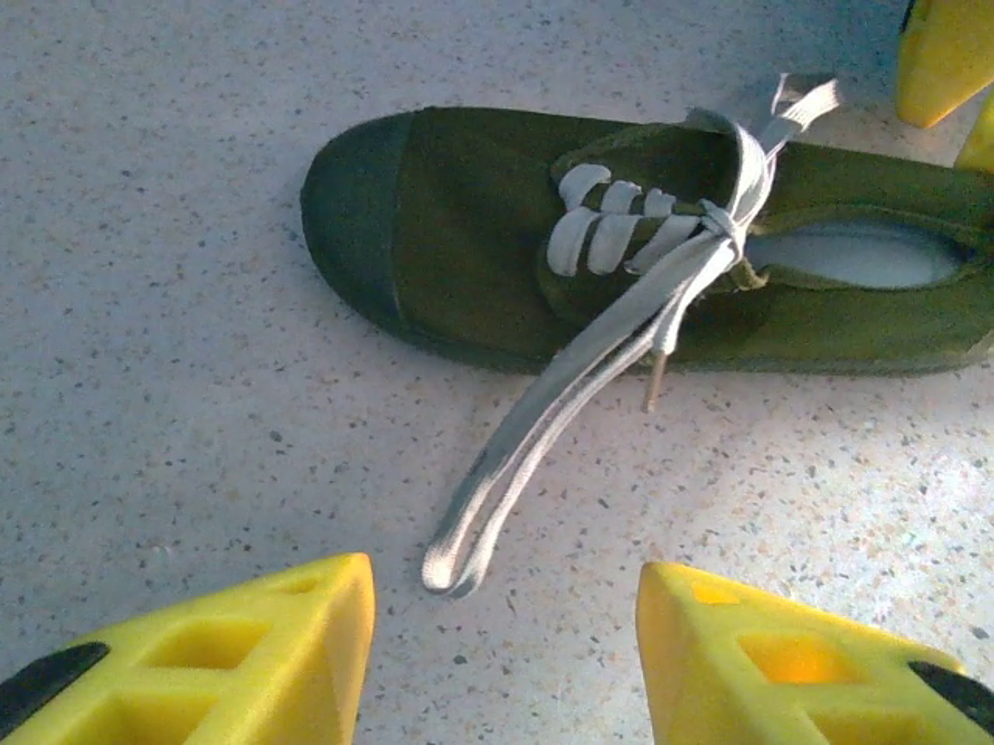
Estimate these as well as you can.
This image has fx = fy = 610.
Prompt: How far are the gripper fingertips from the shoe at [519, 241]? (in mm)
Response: 137 mm

